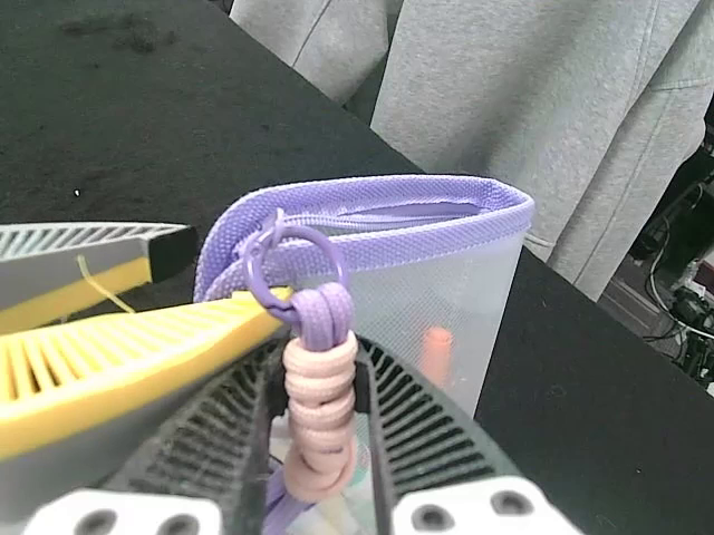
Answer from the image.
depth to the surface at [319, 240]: 13 centimetres
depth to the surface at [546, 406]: 35 centimetres
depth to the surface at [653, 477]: 33 centimetres
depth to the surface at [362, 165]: 45 centimetres
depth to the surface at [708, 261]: 145 centimetres
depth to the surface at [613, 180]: 55 centimetres
